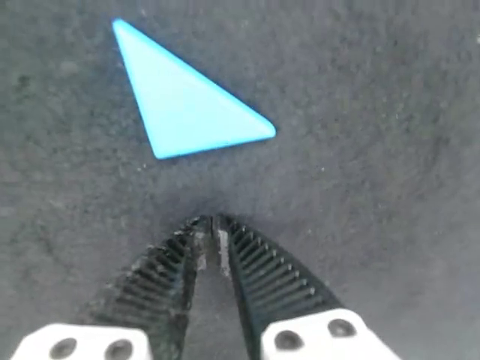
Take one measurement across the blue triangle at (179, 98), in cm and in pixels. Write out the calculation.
Real size ~ 2.9 cm
Endpoints: (150, 142), (198, 72)
Size in pixels = sqrt((198 - 150)**2 + (142 - 72)**2) = 85 px
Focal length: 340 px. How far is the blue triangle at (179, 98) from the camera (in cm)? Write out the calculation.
Distance from the camera = focal length * real size / size in pixels = 340 * 2.9 / 85 = 11.6 cm
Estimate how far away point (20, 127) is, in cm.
11.2
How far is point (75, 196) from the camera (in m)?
0.125
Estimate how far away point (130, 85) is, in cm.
11.1
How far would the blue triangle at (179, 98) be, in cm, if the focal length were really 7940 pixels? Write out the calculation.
Distance from the camera = focal length * real size / size in pixels = 7940 * 2.9 / 85 = 270.9 cm
